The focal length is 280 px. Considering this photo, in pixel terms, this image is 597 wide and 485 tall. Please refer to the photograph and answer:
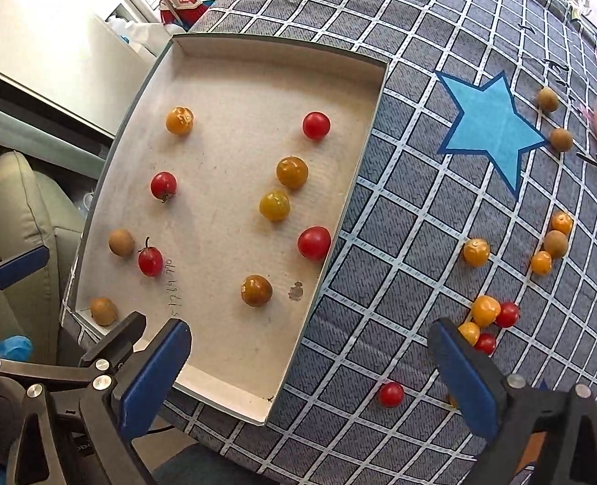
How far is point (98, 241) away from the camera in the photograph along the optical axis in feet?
0.773

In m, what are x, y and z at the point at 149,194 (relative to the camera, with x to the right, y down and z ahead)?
(-0.138, -0.044, 0.235)

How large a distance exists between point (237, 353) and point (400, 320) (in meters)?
0.135

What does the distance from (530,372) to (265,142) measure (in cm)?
33.5

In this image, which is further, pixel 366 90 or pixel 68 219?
pixel 68 219

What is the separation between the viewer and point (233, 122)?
0.229 meters

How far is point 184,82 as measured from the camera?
23.8cm

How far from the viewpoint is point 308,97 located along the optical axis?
8.78 inches

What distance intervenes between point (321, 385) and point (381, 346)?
59 mm

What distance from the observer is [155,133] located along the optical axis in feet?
0.774

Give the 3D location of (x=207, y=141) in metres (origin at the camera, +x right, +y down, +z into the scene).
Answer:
(-0.081, -0.090, 0.231)

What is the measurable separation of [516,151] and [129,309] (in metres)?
0.402

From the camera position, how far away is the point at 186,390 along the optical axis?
0.194 meters

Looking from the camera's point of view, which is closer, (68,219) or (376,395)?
(376,395)

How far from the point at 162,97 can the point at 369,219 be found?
0.233 meters

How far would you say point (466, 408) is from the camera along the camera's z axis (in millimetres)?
65

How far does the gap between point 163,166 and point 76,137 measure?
2.391 feet

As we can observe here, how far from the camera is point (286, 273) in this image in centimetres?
21.8

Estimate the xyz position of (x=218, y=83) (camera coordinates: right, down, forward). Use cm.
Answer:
(-7.8, -15.2, 23.4)

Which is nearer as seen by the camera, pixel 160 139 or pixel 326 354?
pixel 326 354

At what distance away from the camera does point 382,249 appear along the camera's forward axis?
0.699 ft
